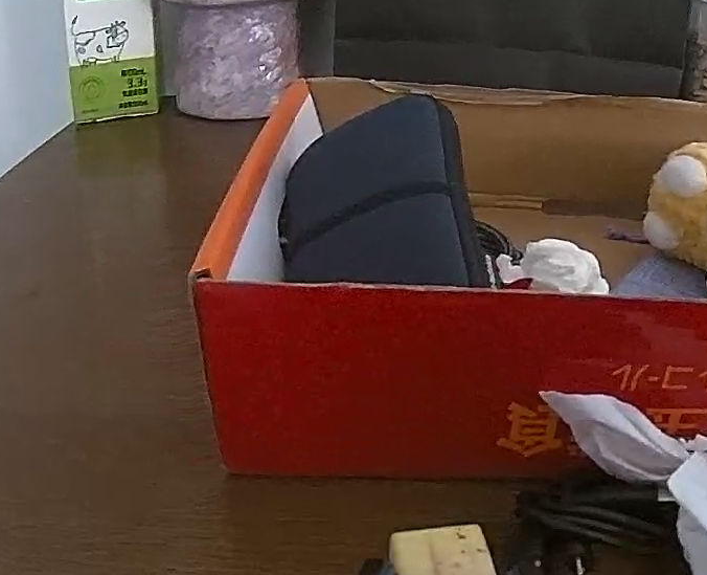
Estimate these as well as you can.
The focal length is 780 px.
Check which of pixel [41, 183] and pixel [126, 521] is farther from the camera.
pixel [41, 183]
How far into the scene is pixel [549, 359], counting from the camera in inches? Just the number.
8.3
I want to know how far pixel [154, 418] is from the camera. I need it in inches. Just the number.
10.9
Checking: how far is pixel [428, 37] from my camera right now in inches? Just the number.
21.8
